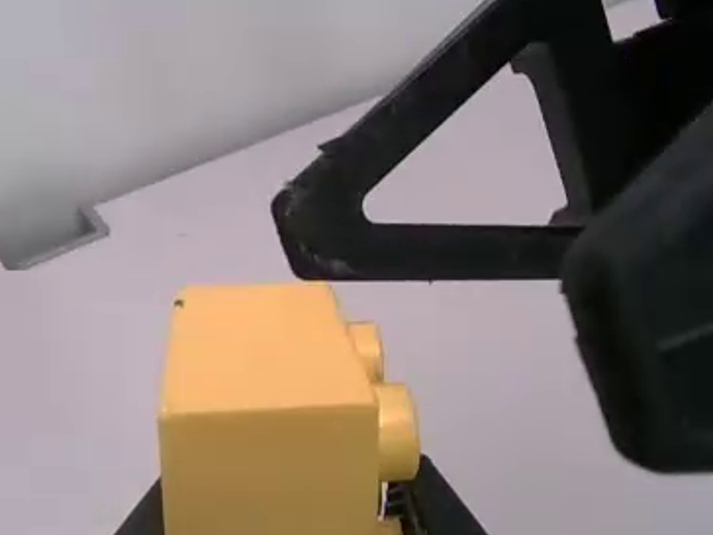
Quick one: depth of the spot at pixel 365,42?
0.582m
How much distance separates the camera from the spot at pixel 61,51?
0.427m
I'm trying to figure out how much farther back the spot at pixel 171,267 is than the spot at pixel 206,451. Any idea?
0.380m
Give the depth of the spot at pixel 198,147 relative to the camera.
0.534m
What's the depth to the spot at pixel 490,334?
0.425m
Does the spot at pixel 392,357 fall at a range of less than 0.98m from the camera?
yep
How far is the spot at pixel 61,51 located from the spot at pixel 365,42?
0.241m
